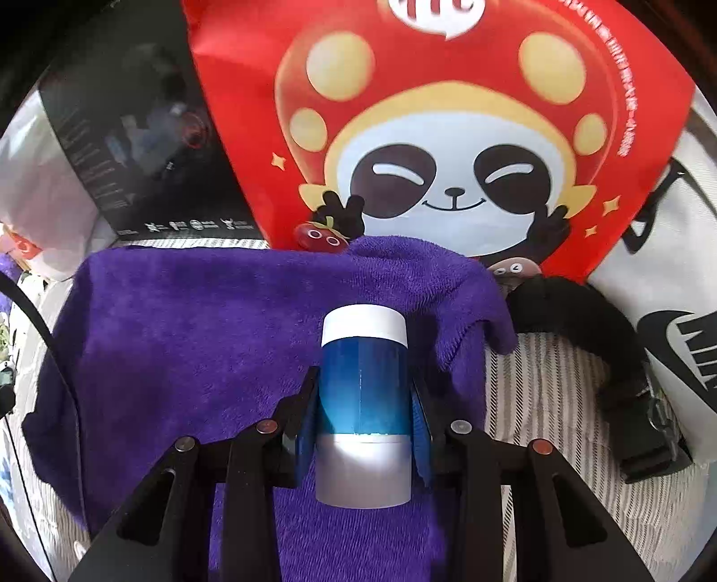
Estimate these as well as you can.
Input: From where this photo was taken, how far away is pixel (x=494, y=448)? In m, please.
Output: 0.067m.
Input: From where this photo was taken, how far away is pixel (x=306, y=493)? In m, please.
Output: 0.108m.
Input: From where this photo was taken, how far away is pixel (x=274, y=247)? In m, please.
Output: 0.171m.
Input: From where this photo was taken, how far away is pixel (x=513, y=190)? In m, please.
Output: 0.103m.
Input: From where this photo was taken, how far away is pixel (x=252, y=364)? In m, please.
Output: 0.142m.
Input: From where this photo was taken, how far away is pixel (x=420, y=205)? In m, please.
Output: 0.120m.
